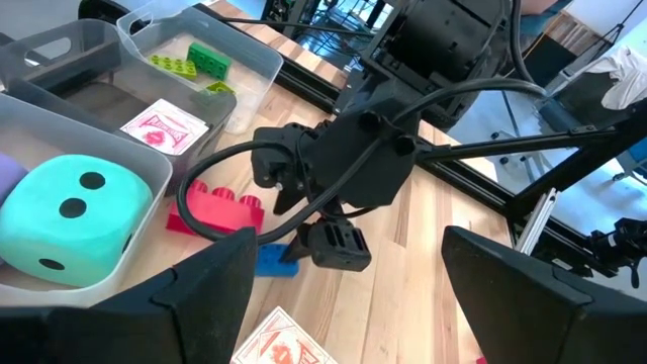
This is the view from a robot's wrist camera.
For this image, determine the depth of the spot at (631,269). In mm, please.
689 millimetres
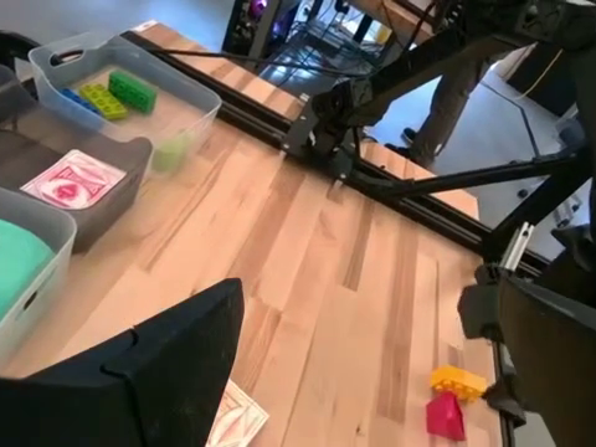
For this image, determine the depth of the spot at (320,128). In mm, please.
663 millimetres
